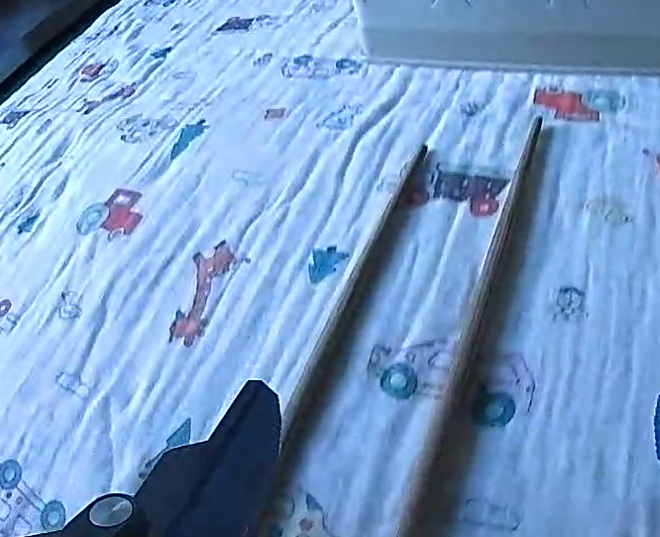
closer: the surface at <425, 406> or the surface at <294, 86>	surface at <425, 406>
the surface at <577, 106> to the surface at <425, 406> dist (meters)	0.172
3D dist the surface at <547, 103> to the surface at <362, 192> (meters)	0.103
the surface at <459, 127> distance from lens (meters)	0.274
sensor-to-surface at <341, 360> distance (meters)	0.205
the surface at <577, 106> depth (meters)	0.269
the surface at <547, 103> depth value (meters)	0.277
